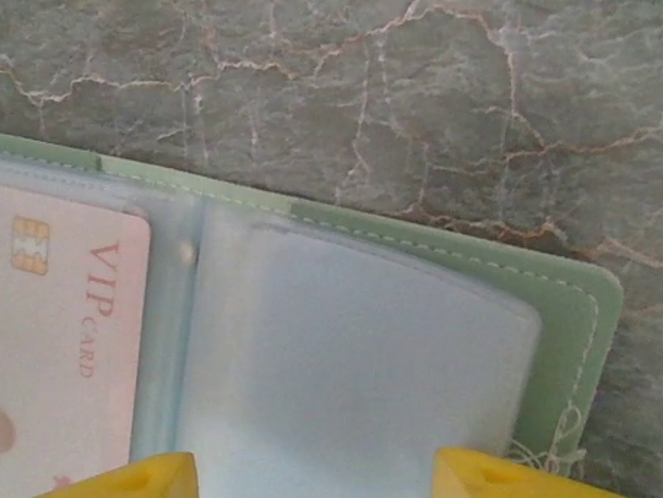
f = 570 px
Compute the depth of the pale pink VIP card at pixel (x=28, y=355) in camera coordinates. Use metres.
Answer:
Approximately 0.127 metres
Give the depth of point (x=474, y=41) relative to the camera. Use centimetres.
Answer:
Approximately 9.7 centimetres
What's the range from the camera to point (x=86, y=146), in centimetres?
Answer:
Approximately 12.0 centimetres
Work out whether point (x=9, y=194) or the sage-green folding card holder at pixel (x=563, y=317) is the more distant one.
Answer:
Point (x=9, y=194)
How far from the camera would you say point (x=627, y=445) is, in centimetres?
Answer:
Approximately 10.0 centimetres
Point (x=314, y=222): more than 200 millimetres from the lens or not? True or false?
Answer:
False
